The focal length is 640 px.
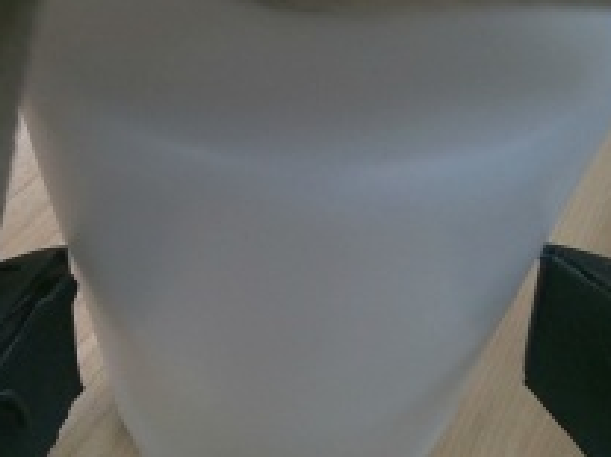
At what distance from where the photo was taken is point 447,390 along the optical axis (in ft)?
0.33

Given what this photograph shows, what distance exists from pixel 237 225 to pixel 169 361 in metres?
0.03

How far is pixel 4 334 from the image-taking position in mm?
71

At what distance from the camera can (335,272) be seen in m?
0.07

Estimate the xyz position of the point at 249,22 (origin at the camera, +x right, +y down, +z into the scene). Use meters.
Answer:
(-0.005, -0.017, 0.054)

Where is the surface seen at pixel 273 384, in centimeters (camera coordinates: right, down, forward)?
(-0.4, 2.0, 8.2)

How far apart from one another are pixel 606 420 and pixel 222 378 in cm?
4.8

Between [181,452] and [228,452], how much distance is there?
1.5 centimetres

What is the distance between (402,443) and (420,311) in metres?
0.04

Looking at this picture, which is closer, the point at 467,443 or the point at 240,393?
the point at 240,393

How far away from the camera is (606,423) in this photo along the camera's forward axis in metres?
0.08

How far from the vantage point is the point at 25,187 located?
0.694 ft

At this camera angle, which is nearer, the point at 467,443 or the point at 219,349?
the point at 219,349

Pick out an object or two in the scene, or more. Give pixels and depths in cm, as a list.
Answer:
- frosted white plastic cup (317,260): 6.4 cm

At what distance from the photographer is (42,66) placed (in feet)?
0.19

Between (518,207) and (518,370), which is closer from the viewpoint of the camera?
(518,207)

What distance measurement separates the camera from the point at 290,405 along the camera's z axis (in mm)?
86

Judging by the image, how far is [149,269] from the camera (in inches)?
2.78
